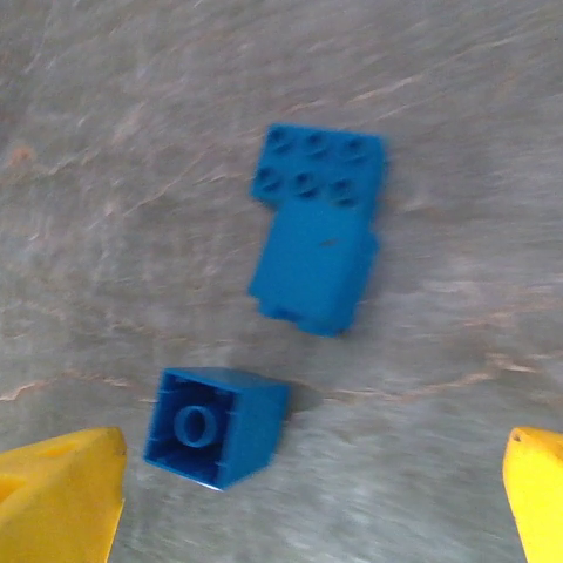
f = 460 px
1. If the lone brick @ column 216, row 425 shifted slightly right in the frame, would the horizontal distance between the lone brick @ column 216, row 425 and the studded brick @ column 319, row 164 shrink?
yes
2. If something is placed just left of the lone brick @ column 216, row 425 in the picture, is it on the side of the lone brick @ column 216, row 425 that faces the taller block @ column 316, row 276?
no
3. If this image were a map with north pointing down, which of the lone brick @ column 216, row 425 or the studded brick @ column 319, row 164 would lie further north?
the lone brick
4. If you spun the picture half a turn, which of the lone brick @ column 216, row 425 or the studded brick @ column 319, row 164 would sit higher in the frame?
the lone brick
